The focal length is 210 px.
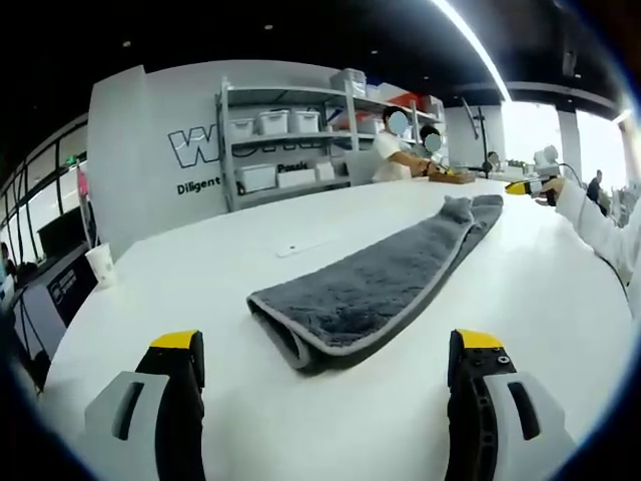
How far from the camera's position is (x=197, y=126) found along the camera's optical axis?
189.4 cm

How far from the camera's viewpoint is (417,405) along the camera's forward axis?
0.10 metres

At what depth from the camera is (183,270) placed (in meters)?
0.33

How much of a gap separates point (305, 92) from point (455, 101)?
4987 mm

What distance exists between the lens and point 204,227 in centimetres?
65.6

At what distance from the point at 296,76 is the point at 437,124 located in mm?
3654

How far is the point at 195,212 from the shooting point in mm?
2141

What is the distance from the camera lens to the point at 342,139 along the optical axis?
2997 mm

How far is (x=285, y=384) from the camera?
0.13 metres

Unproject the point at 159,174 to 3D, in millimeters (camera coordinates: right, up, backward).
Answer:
(-1846, 729, -1762)

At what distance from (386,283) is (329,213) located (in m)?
0.41

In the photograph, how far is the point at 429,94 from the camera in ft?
13.22

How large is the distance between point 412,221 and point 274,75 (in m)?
2.99

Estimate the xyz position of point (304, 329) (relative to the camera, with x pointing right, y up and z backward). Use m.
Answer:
(-0.014, -0.065, -0.145)

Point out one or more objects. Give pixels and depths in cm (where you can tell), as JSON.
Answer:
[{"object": "small white slip", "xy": [300, 248], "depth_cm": 38.2}, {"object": "white paper cup", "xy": [98, 266]}, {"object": "broad white table", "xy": [180, 291], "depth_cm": 26.1}, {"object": "grey metal shelving rack", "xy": [286, 140]}]

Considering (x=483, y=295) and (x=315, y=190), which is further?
(x=315, y=190)

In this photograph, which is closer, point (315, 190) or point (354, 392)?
point (354, 392)

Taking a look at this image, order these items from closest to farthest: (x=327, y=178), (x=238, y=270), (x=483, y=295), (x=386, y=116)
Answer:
(x=483, y=295), (x=238, y=270), (x=386, y=116), (x=327, y=178)
